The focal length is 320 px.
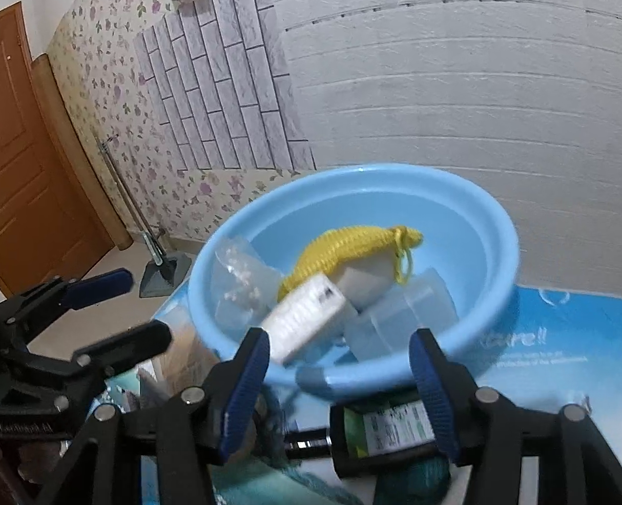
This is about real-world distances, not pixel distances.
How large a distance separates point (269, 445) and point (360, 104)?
2.309 ft

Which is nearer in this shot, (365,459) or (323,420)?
(365,459)

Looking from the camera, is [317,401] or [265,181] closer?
[317,401]

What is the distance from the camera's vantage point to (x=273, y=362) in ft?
0.506

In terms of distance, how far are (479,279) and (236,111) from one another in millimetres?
872

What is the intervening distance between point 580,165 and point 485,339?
57.5cm

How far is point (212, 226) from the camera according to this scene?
1333mm

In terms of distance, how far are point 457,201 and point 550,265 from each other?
666 mm

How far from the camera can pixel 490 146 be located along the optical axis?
587 millimetres

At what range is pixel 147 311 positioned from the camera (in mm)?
1341

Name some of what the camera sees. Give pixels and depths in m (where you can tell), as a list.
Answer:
- light blue basin (487, 224): 0.219 m
- yellow net pouch (344, 245)
- wooden door (0, 127)
- clear plastic bag (241, 275)
- clear box (405, 311)
- dark bottle (385, 434): 0.170 m

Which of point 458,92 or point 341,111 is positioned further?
point 341,111

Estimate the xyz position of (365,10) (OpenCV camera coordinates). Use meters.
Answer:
(0.101, -0.518, 0.519)

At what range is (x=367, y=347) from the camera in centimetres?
16.9

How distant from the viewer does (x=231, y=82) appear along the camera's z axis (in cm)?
80.3

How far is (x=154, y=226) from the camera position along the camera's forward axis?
64.35 inches

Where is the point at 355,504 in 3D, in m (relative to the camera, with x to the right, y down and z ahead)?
(0.025, 0.167, 0.157)

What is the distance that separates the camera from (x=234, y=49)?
28.44 inches
